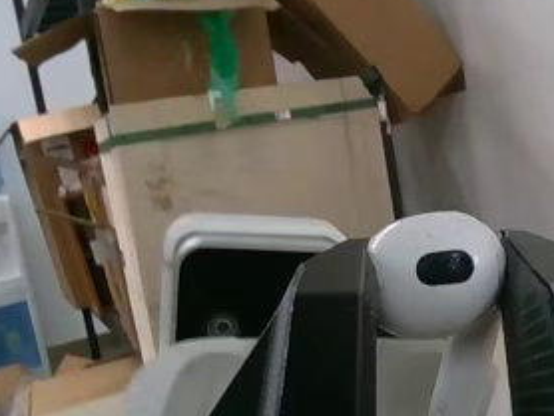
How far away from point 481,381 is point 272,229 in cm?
11.2

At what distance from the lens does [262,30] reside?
118.1 centimetres

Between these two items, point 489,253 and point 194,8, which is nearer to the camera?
point 489,253

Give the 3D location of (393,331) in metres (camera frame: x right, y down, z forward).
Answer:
(0.014, 0.015, 0.096)

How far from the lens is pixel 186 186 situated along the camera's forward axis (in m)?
1.155

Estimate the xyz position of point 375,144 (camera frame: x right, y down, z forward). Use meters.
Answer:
(0.159, -0.103, 1.263)

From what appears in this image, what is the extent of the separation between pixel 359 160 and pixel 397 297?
116.7 centimetres

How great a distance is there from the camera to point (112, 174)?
3.810 ft

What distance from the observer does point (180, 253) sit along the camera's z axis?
202 millimetres

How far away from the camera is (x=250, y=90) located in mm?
1187

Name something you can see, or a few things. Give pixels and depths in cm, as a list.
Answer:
- tiny white plastic earbud [435, 279]: 9.4 cm

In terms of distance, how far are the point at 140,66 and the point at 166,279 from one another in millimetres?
979

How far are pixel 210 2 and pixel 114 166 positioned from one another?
263 mm

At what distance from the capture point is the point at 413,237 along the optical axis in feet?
0.318

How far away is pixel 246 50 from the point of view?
1.186 metres

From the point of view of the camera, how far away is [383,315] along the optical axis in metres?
0.095
